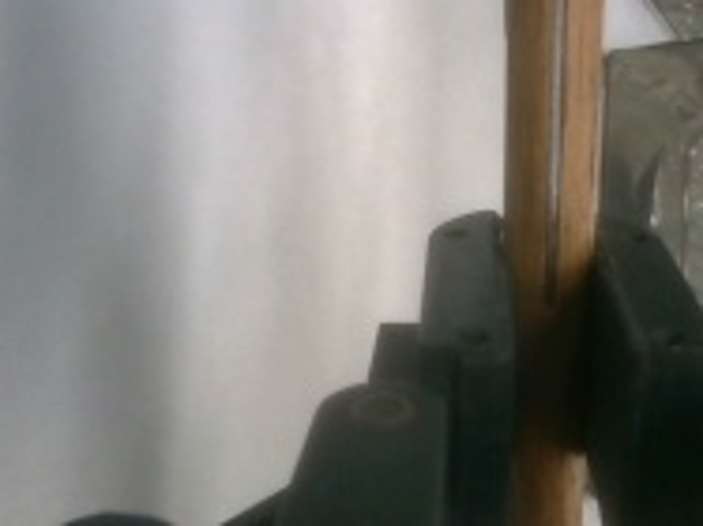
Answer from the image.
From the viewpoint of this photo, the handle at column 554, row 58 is 3 inches away.
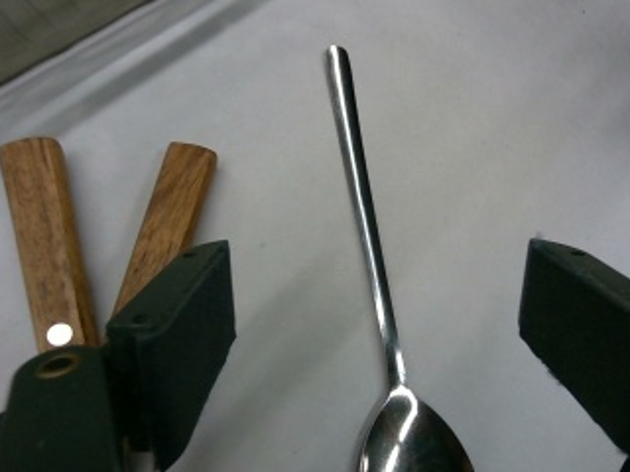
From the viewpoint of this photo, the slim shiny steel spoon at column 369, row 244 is 6 inches away.
